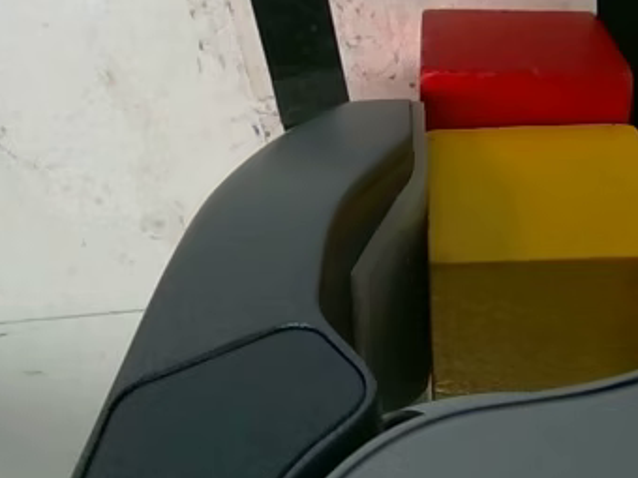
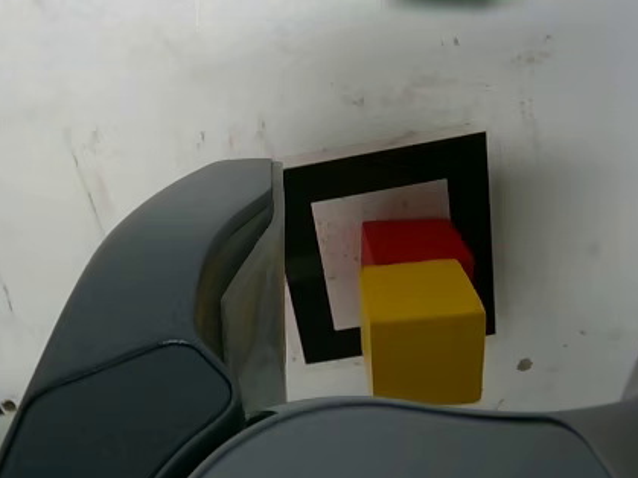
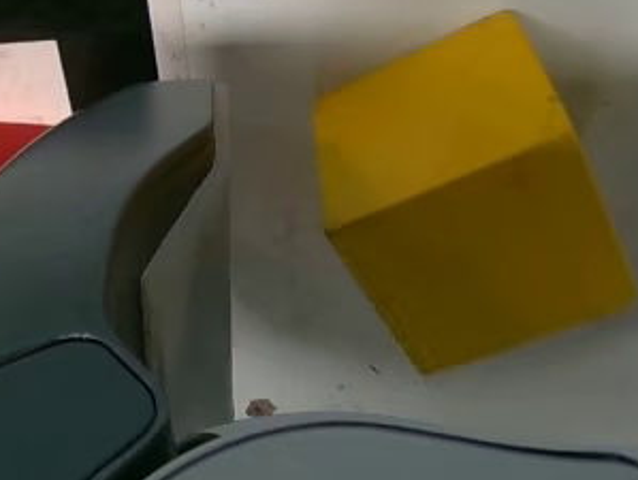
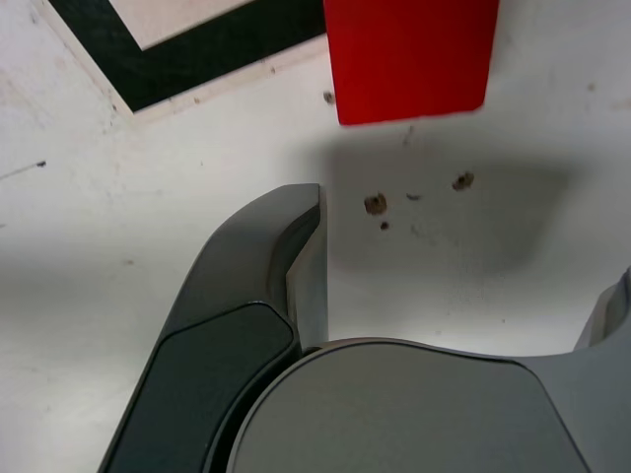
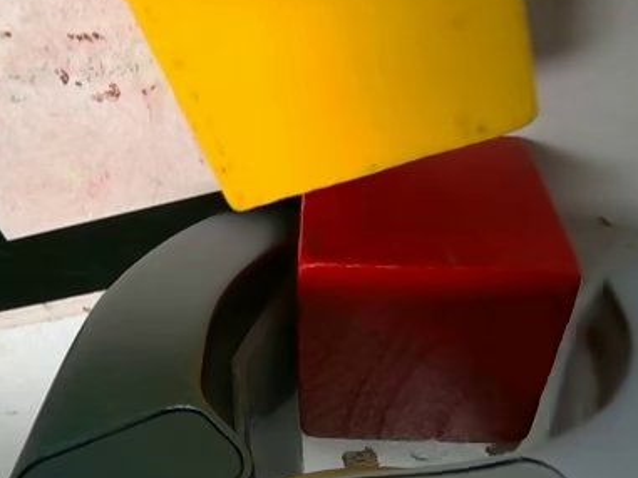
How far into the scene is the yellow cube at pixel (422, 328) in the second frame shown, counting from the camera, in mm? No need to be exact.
Maybe 210 millimetres.
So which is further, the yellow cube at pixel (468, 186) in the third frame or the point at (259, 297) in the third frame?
The point at (259, 297) in the third frame is deeper.
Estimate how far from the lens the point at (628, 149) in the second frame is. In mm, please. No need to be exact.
Close to 272 millimetres.
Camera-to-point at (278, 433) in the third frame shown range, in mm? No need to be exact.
It's roughly 65 millimetres from the lens.
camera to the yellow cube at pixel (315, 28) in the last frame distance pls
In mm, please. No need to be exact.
80 millimetres.
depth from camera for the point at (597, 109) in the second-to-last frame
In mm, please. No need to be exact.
It's about 148 millimetres away.
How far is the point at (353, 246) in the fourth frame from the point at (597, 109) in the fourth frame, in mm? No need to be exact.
My estimate is 117 millimetres.
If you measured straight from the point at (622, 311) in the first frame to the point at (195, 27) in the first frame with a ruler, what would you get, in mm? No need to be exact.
I get 122 millimetres.
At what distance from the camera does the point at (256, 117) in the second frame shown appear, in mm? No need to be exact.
255 millimetres, roughly.
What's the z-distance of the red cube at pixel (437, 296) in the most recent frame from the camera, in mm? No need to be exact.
I'd say 91 millimetres.
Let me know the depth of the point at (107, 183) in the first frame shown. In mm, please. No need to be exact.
The camera is 206 millimetres from the point at (107, 183) in the first frame shown.
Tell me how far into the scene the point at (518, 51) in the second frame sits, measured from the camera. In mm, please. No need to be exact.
Looks like 250 millimetres.
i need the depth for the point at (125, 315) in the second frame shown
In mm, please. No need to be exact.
Its depth is about 80 millimetres.
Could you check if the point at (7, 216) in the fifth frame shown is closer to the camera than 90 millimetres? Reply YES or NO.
NO
